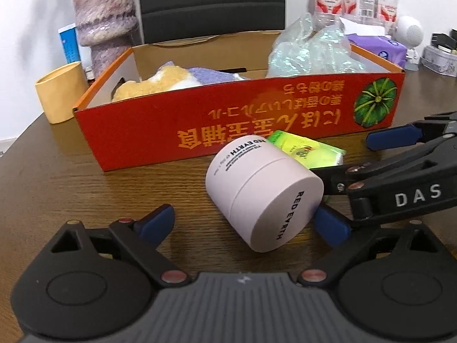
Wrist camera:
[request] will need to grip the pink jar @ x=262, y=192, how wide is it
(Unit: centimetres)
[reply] ~6.9 centimetres
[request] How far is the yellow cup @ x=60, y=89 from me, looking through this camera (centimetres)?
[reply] ~28.5 centimetres
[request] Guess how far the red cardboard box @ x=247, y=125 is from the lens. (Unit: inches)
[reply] ~8.2 inches
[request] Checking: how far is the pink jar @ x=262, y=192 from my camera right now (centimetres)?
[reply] ~11.6 centimetres
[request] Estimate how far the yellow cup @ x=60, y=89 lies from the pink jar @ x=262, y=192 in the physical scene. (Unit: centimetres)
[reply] ~36.1 centimetres
